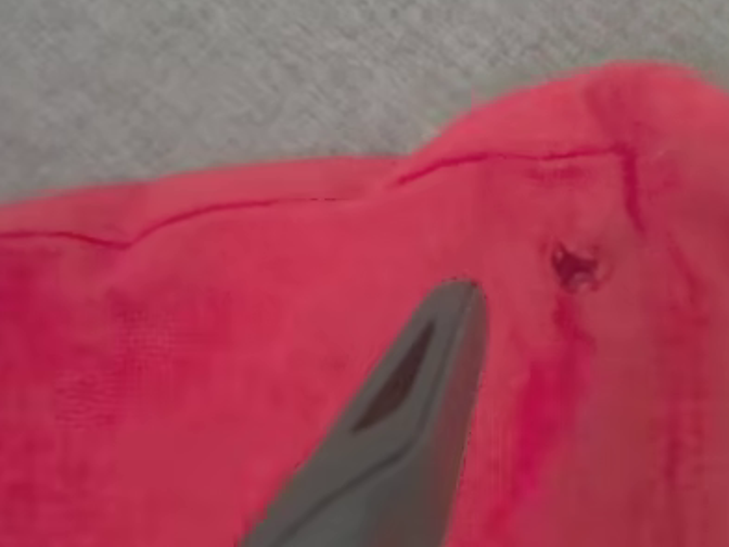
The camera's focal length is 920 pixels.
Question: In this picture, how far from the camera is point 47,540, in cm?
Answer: About 16.1 centimeters.

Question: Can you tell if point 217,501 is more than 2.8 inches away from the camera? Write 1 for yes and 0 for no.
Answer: 1

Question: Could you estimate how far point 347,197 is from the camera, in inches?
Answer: About 6.1 inches.

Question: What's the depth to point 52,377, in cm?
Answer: About 16.3 centimeters.

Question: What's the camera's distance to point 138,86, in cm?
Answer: About 17.3 centimeters.

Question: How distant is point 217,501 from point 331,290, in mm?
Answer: About 34 millimeters.

